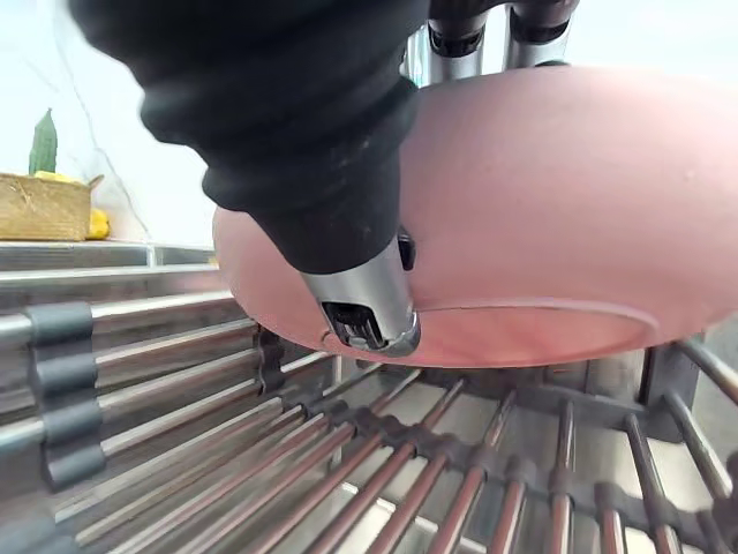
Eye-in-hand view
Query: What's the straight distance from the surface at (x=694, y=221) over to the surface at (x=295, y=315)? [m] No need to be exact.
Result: 0.13 m
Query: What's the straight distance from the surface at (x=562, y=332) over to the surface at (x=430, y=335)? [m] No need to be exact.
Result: 0.05 m
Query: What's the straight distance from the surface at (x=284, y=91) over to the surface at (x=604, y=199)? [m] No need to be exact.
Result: 0.07 m
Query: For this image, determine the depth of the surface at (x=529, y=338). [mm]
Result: 139 mm
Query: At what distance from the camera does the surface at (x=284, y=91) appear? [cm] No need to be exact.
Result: 4 cm
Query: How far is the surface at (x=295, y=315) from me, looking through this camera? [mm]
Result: 157 mm
